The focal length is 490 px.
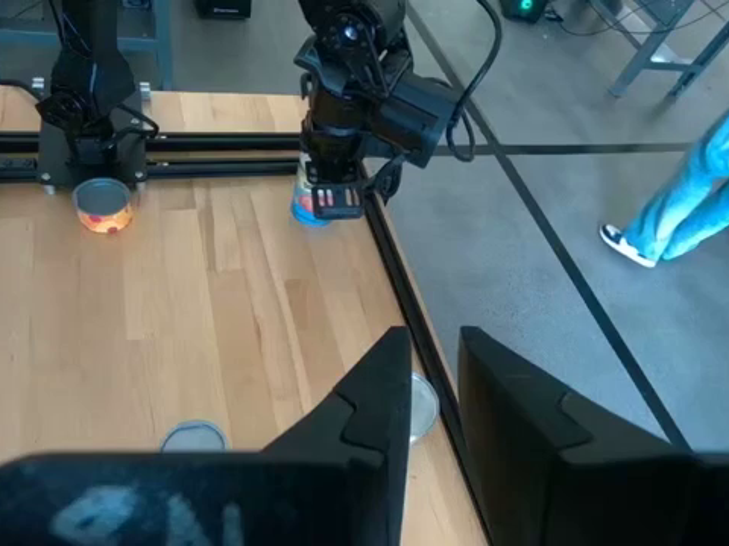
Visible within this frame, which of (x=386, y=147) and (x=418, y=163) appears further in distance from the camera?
(x=386, y=147)

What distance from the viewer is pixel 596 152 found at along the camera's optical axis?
2629mm

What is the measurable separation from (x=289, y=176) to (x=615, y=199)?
2.168 meters

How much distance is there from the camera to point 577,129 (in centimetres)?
271.2

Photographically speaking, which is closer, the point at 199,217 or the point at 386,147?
the point at 386,147

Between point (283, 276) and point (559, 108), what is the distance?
2.642 metres

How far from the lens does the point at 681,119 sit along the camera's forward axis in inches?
122.02

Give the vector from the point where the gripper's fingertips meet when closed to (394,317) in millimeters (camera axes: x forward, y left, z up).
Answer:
(558, -26, -42)

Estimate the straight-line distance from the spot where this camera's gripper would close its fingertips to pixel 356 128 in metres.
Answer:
0.423

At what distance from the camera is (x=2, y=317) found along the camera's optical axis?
1.786 feet

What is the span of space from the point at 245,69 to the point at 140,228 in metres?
1.856

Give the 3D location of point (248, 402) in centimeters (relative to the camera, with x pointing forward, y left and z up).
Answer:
(55.6, 12.9, -14.5)

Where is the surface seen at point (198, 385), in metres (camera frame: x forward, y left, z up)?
(0.554, 0.184, -0.125)

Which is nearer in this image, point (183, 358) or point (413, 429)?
point (413, 429)

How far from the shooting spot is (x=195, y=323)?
1.952 feet

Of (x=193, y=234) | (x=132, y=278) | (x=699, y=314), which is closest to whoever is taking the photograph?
(x=132, y=278)

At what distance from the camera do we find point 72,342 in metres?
0.548

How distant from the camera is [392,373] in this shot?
8.2 centimetres

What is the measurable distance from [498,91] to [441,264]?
1369mm

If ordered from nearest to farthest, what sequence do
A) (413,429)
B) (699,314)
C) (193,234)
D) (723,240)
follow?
(413,429)
(193,234)
(699,314)
(723,240)

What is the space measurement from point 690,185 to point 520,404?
217.5 cm

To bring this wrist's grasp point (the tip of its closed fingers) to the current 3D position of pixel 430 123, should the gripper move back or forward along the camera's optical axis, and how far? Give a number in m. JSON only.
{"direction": "forward", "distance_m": 0.354}

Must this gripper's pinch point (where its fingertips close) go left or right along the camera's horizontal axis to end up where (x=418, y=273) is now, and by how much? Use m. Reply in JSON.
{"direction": "right", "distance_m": 0.186}

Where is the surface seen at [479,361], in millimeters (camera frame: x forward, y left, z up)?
(89, -21, -16)

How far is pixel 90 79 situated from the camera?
0.546 metres

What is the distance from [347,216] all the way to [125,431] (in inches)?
12.52

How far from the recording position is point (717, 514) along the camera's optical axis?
0.117 feet
